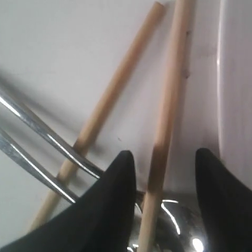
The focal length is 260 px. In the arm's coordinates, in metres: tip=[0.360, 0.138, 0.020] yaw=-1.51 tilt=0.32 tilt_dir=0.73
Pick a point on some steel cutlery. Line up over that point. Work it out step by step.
Steel cutlery: pixel (45, 132)
Where the gripper would land: (163, 173)
Gap right in the picture ≈ -0.065 m
Gap up in the picture ≈ 0.018 m
Picture right, in the arm's axes = (cos(yaw), sin(yaw)) = (cos(-1.51), sin(-1.51)) = (0.061, -0.998)
Picture up, in the arm's axes = (-sin(yaw), cos(yaw)) = (0.998, 0.061)
Move = gap right × picture right + gap up × picture up = -0.065 × (0.061, -0.998) + 0.018 × (0.998, 0.061) = (0.014, 0.066) m
Target = tip + move = (0.360, 0.138) + (0.014, 0.066) = (0.374, 0.204) m
Length of the move = √(0.014² + 0.066²) = 0.067 m
Lined up to begin with (within 0.02 m)? 0.067 ≥ 0.02, so no
